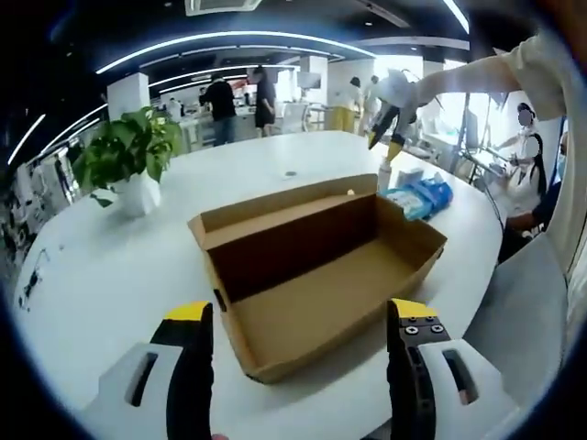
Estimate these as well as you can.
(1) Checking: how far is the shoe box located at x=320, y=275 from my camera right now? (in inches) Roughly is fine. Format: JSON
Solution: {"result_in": 11}
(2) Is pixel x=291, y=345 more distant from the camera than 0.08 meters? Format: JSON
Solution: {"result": true}
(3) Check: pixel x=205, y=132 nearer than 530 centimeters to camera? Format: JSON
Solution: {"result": true}
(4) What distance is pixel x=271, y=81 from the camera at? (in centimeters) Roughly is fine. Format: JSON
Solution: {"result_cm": 239}
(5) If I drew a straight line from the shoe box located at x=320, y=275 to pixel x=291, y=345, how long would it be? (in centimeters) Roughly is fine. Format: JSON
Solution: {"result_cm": 12}
